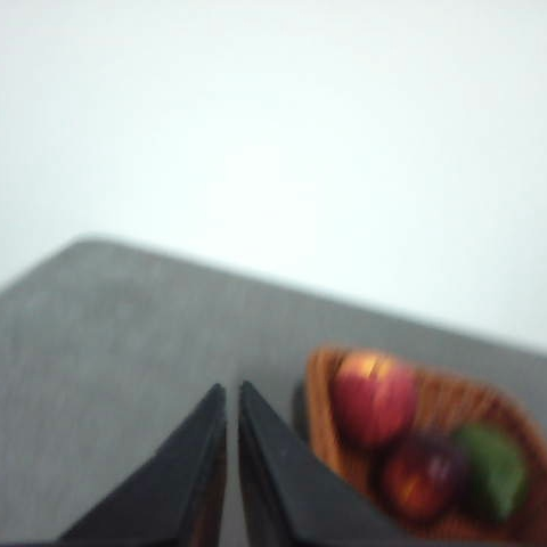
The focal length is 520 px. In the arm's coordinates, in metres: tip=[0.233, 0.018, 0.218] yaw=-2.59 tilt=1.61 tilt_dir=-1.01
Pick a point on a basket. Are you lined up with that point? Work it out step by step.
Basket: at (319, 413)
Where the gripper would land, going straight down: below the picture
Error right in the picture ≈ 0.094 m
Error up in the picture ≈ 0.233 m
Picture right, in the arm's axes = (cos(yaw), sin(yaw)) = (cos(-2.59), sin(-2.59)) = (-0.852, -0.524)
Picture up, in the arm's axes = (-sin(yaw), cos(yaw)) = (0.524, -0.852)
Move = error right × picture right + error up × picture up = 0.094 × (-0.852, -0.524) + 0.233 × (0.524, -0.852) = (0.042, -0.248) m
Target = tip + move = (0.233, 0.018) + (0.042, -0.248) = (0.275, -0.230) m
Distance to move = √(0.042² + (-0.248)²) = 0.252 m
Lined up (within 0.02 m)? 0.252 ≥ 0.02, so no
